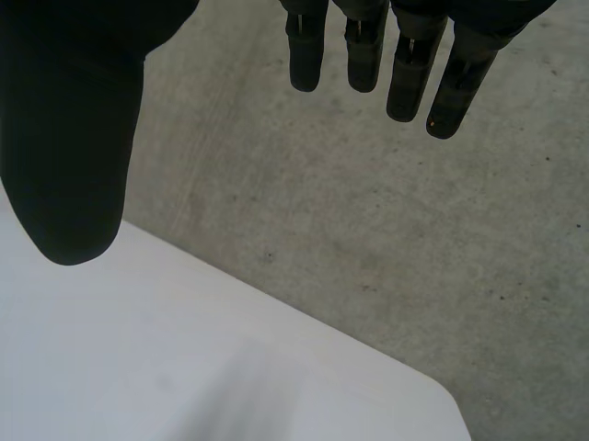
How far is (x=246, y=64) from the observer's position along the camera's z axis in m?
0.68

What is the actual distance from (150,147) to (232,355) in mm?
447

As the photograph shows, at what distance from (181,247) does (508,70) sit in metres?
0.69

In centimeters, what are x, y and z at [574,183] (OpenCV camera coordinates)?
(49.2, -5.9, 62.3)

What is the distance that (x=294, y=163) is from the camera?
698 millimetres

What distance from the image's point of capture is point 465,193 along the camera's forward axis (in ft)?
2.15

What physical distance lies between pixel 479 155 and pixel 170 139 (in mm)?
586

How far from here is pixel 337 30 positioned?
0.65 m

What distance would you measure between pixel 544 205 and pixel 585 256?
120mm

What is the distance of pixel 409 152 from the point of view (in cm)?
66.0

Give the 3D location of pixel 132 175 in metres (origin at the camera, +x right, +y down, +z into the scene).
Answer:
(-0.331, -0.089, 0.757)

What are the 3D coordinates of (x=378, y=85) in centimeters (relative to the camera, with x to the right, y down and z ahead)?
(15.6, -23.6, 64.7)

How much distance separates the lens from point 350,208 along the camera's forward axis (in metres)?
0.69

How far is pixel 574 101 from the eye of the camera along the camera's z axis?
1.976 feet

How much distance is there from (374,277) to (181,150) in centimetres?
46.0

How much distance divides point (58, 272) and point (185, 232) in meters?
0.26

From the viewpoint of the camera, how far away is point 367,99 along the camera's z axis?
0.66 metres

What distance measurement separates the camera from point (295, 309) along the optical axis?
746mm
